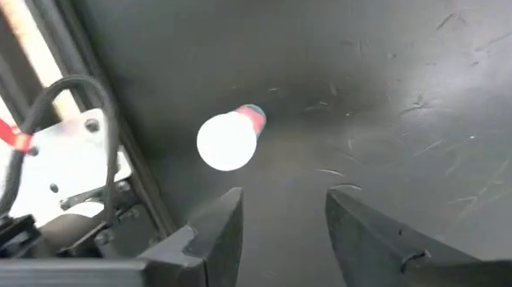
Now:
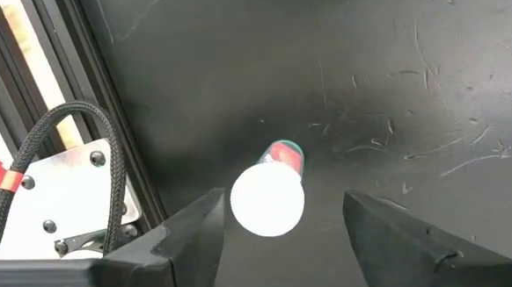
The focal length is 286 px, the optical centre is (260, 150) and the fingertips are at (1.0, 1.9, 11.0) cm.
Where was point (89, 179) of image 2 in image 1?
[85, 145]
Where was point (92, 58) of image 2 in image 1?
[83, 39]
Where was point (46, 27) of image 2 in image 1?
[42, 14]
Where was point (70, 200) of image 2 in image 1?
[71, 164]
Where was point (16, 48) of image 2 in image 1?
[14, 33]
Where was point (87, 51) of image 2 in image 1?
[77, 33]
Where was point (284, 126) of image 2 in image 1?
[249, 92]
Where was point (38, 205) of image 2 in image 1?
[44, 170]
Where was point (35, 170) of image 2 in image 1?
[38, 139]
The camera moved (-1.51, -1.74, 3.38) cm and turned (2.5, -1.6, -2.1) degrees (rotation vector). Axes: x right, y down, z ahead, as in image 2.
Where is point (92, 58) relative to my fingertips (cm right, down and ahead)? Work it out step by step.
In image 1: (83, 39)
Lens distortion: small
With the camera's turn undone = (83, 39) rotated by (-2.5, 1.6, 2.1) degrees = (100, 49)
Parallax in y = 49 - 58 = -9 px, too small to triangulate
Estimated depth ≈ 16.9 cm
Right of the camera ≈ -10.0 cm
Down from the camera ≈ -5.6 cm
Offset = (right, down, depth) - fingertips = (-10.0, -5.6, 16.9) - (1.0, 1.9, 11.0) = (-11.0, -7.5, 5.9) cm
Between the fingers? no
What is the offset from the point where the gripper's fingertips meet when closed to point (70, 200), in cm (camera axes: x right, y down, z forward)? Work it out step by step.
In image 1: (71, 164)
Lens distortion: small
With the camera's turn undone = (71, 164) rotated by (-2.5, 1.6, 2.1) degrees = (81, 169)
Parallax in y = 169 - 200 = -31 px
Pixels from centre = 169 - 150 = 19 px
Depth = (focal length · move down - pixels from centre · move ahead) / parallax = (286 · (-1.74) - 19 · 3.38) / (-31) = (-497.64 - 64.22) / (-31) = -561.86 / (-31) = 18.1 cm
Right of the camera = (x - centre x) · depth / focal length = (70 - 260) · 18.1 / 286 = -12.0 cm
Down from the camera = (y - centre y) · depth / focal length = (200 - 150) · 18.1 / 286 = 3.2 cm
Offset = (right, down, depth) - fingertips = (-12.0, 3.2, 18.1) - (1.0, 1.9, 11.0) = (-13.0, 1.3, 7.1) cm
Between the fingers? no
